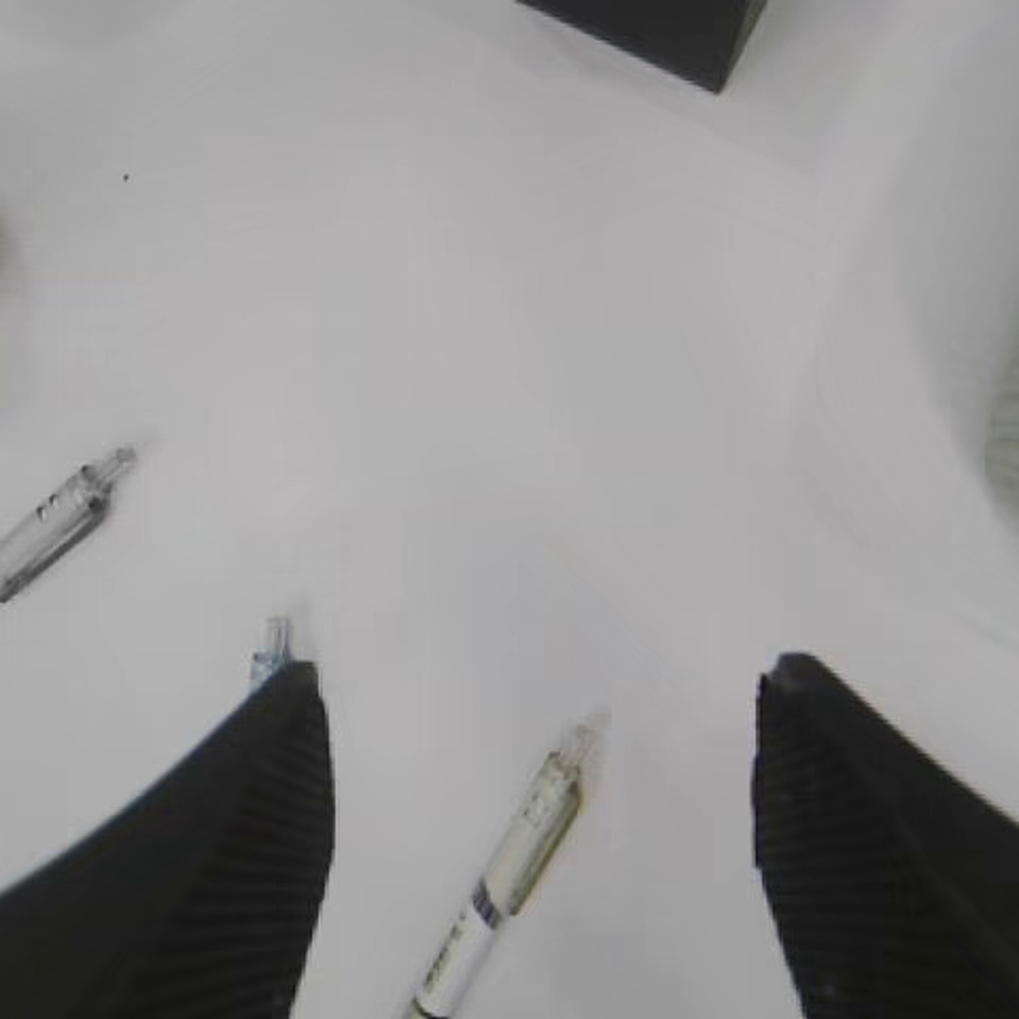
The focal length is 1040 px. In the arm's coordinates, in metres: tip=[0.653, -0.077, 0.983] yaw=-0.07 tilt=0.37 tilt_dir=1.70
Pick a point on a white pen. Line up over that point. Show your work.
White pen: pixel (73, 510)
Going straight down, the gripper lands at: (575, 512)
Gap right in the image ≈ -0.149 m
Gap up in the image ≈ 0.002 m
Image right, in the arm's axes = (cos(yaw), sin(yaw)) = (cos(-0.07), sin(-0.07)) = (0.998, -0.070)
Image up, in the arm's axes = (-sin(yaw), cos(yaw)) = (0.070, 0.998)
Move = gap right × image right + gap up × image up = -0.149 × (0.998, -0.070) + 0.002 × (0.070, 0.998) = (-0.149, 0.012) m
Goal = tip + move = (0.653, -0.077) + (-0.149, 0.012) = (0.504, -0.065) m
Distance to move = √((-0.149)² + 0.012²) = 0.149 m
Lined up to begin with (within 0.02 m)? 0.149 ≥ 0.02, so no
